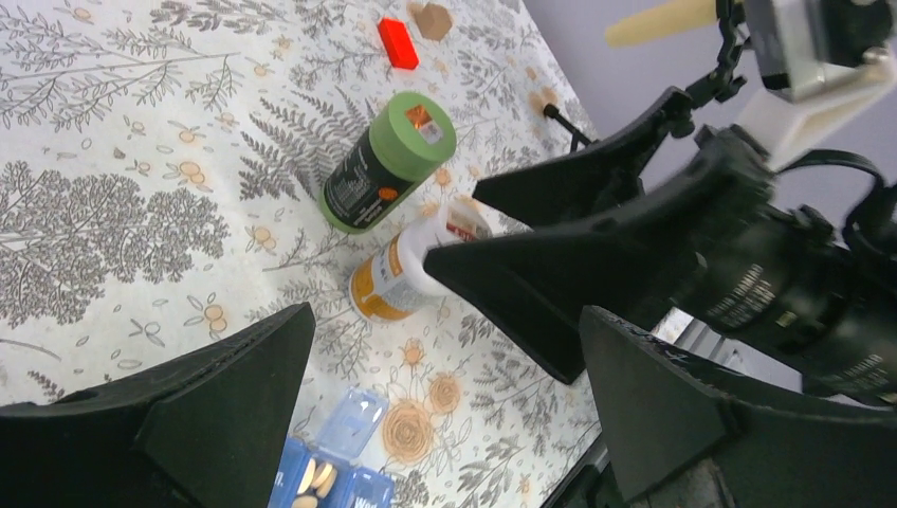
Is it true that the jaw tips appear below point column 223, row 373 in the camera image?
No.

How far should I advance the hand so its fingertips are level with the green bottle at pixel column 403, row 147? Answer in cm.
It's 13 centimeters.

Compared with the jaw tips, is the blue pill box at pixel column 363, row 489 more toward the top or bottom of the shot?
The blue pill box at pixel column 363, row 489 is closer to the bottom edge than the jaw tips.

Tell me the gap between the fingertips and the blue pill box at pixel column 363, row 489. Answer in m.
0.16 meters away.

